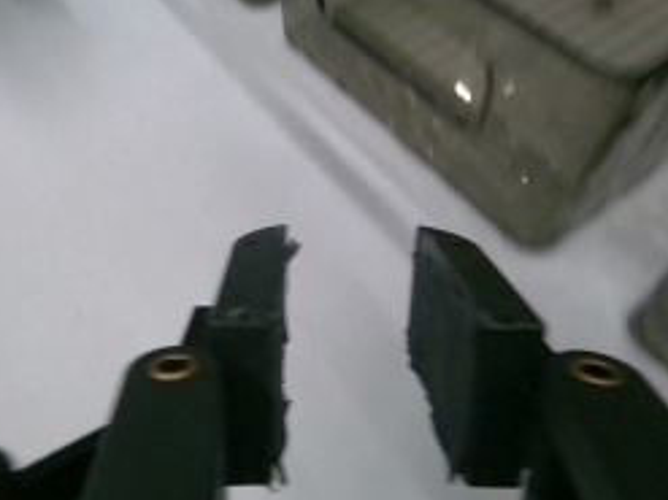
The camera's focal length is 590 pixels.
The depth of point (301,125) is 9.2 in.
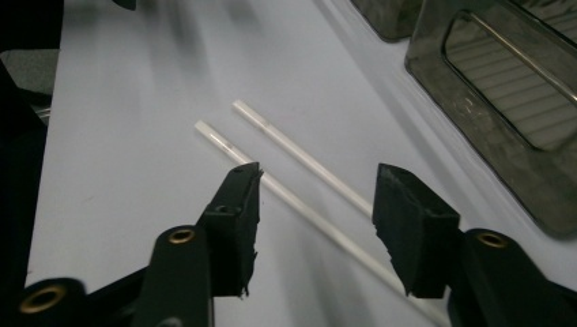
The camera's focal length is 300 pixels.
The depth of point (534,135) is 7.0 in.
